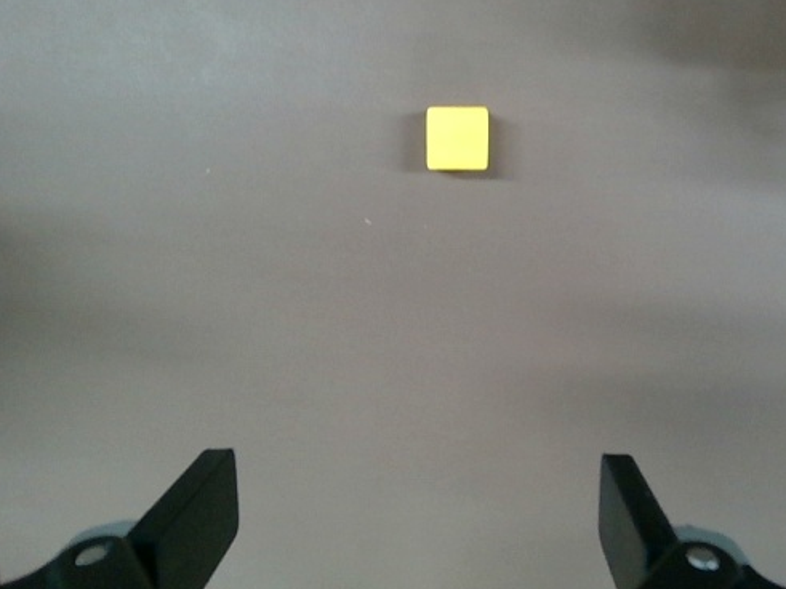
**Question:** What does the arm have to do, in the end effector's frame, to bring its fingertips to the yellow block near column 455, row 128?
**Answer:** 0.6 cm to the right, 11.3 cm up and 35.8 cm forward

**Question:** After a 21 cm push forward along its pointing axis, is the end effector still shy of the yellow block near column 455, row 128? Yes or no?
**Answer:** Yes

